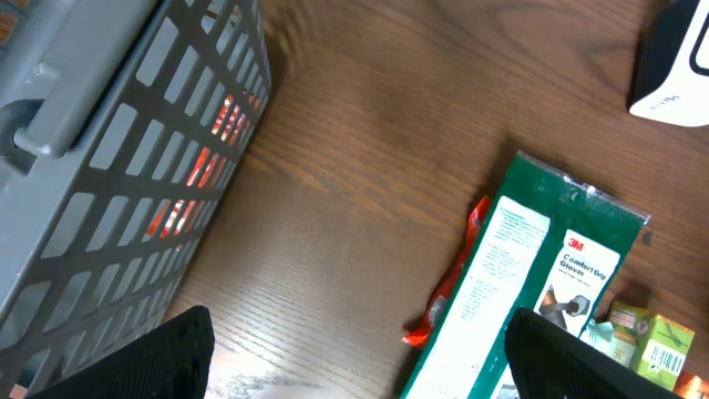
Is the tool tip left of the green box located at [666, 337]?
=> Yes.
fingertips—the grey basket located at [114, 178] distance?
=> 12 cm.
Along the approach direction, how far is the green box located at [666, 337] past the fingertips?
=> 16 cm.
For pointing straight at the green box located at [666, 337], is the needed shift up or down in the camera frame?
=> Down.
